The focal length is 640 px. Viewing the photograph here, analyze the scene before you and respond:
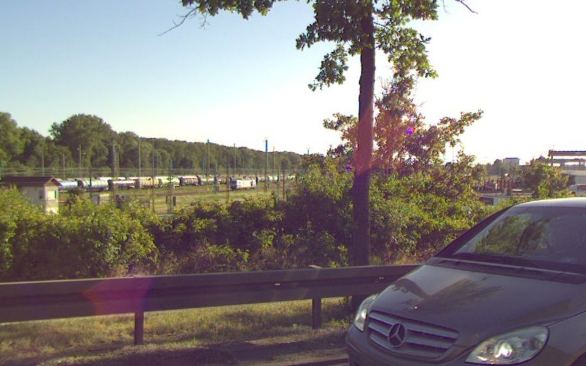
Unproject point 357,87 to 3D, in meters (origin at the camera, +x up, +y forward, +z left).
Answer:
(1.13, 8.05, -0.80)

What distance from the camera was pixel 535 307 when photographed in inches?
179

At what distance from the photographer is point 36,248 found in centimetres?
936

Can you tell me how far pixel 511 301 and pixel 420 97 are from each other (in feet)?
41.9

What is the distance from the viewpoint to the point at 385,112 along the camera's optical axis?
1528 cm

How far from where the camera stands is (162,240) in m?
11.6

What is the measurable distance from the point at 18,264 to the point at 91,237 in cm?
112

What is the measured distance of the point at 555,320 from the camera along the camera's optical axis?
4.41 metres

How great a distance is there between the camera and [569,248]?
17.7 ft

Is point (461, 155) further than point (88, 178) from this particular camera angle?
No

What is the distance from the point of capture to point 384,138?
634 inches

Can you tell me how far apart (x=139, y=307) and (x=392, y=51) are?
445 centimetres

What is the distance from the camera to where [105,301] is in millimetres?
5396

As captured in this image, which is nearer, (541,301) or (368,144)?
(541,301)

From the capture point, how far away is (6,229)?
347 inches

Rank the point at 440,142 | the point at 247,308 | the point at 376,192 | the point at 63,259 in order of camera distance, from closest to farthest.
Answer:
the point at 247,308
the point at 63,259
the point at 376,192
the point at 440,142

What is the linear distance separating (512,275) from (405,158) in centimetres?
1115

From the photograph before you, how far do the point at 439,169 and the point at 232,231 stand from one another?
663 cm

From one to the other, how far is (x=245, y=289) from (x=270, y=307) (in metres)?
1.90

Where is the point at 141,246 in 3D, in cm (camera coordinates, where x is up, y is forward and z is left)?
(-94, 988, 234)

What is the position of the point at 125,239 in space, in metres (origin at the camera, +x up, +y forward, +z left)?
(-0.86, 10.10, 2.65)

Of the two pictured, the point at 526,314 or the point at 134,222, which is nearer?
the point at 526,314

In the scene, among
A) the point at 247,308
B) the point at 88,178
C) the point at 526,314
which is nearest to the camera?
the point at 526,314
